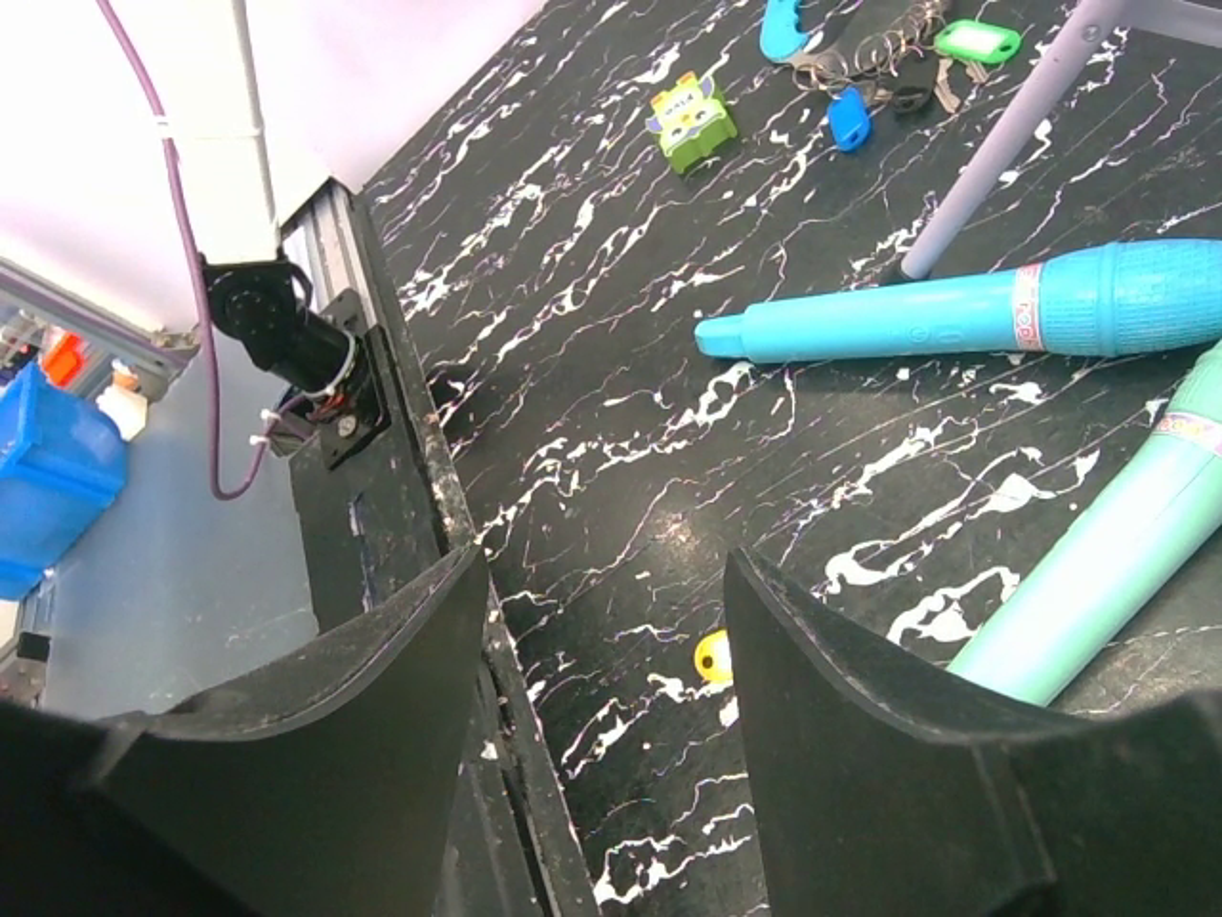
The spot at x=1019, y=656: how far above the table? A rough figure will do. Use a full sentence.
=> Relative to the table, the height of the spot at x=1019, y=656 is 0.03 m.
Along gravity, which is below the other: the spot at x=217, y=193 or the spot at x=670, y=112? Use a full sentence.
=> The one that's lower is the spot at x=670, y=112.
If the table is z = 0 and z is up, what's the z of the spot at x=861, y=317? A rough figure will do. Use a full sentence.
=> Measured up from the table, the spot at x=861, y=317 is at 0.03 m.
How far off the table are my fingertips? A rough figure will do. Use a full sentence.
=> The fingertips are 0.21 m off the table.
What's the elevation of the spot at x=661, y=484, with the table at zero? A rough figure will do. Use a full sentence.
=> The spot at x=661, y=484 is 0.00 m above the table.
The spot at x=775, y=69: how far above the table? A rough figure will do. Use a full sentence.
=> Measured up from the table, the spot at x=775, y=69 is at 0.00 m.
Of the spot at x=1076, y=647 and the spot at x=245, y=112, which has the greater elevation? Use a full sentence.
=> Of the spot at x=1076, y=647 and the spot at x=245, y=112, the spot at x=245, y=112 is higher.
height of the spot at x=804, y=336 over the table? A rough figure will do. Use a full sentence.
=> Relative to the table, the height of the spot at x=804, y=336 is 0.03 m.
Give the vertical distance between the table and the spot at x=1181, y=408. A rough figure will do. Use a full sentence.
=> The spot at x=1181, y=408 is 0.03 m above the table.
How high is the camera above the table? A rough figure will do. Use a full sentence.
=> The camera is 0.33 m above the table.
